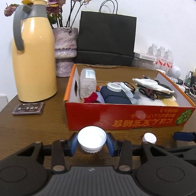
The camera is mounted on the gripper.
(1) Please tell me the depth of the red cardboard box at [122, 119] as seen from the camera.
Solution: 0.203 metres
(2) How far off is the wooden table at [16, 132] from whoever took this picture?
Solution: 0.183 metres
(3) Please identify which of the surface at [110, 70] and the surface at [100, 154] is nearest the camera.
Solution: the surface at [100, 154]
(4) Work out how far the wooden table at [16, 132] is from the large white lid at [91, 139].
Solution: 0.170 metres
